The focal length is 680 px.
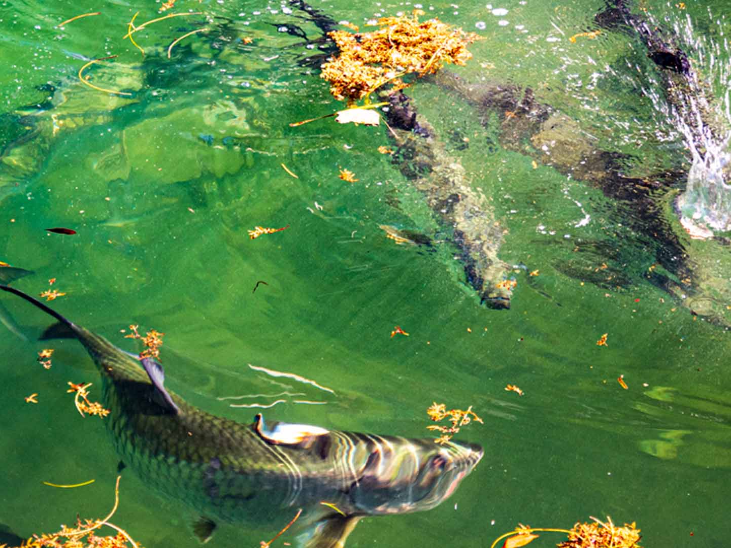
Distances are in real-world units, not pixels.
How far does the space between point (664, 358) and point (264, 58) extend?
2.79 m

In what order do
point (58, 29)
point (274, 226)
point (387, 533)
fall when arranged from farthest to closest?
point (58, 29)
point (274, 226)
point (387, 533)

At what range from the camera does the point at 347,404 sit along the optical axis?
3011mm

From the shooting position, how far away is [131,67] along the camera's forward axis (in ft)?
13.4

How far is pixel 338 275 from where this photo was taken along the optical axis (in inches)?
129

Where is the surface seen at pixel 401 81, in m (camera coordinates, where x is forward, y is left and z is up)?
(3.83, -0.20, 1.09)

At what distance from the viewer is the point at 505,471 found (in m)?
2.98

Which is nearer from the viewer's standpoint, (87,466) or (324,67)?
(87,466)

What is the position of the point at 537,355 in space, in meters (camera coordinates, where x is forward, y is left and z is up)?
(3.03, -0.78, -0.37)

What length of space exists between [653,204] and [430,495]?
6.08ft

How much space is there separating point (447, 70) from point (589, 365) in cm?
192

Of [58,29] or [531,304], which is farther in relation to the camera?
[58,29]

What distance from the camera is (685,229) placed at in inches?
131

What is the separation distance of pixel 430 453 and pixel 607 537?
813mm

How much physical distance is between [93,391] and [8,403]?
1.26 ft

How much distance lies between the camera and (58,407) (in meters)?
3.05

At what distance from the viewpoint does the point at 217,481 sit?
2631 millimetres

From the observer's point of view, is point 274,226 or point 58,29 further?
point 58,29

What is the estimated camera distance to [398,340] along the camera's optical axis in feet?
10.2

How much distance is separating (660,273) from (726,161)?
782 mm

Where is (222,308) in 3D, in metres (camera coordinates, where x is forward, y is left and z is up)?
(3.21, 0.66, -0.16)

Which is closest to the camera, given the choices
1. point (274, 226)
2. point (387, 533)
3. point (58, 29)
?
point (387, 533)

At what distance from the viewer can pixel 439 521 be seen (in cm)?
290
